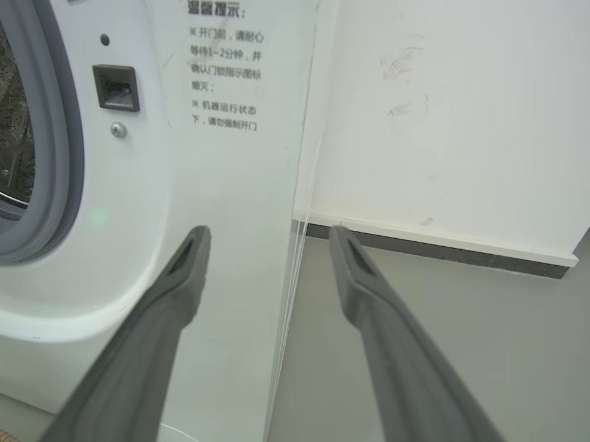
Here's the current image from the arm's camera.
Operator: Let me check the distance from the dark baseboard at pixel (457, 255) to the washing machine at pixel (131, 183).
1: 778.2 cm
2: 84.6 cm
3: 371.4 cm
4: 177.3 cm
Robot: 2
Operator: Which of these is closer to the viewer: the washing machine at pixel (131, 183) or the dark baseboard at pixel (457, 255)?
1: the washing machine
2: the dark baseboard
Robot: 1
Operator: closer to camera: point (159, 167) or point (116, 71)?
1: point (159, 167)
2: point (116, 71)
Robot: 2
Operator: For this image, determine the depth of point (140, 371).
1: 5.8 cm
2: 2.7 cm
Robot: 1
